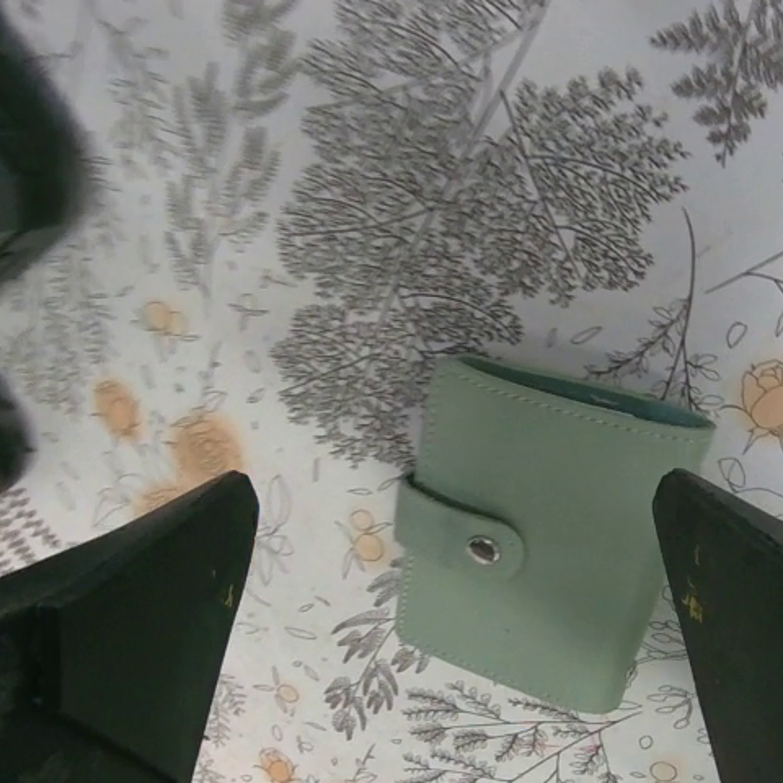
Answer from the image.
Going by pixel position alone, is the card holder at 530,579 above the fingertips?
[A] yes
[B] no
B

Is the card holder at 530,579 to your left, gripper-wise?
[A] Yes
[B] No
B

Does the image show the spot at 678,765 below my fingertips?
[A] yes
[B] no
A

